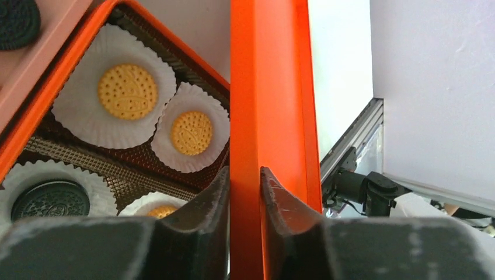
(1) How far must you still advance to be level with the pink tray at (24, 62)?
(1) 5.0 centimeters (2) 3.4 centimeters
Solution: (1)
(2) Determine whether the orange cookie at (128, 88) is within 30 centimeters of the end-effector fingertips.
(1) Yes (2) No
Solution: (1)
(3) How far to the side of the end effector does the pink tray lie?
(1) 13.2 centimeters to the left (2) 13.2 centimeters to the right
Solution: (1)
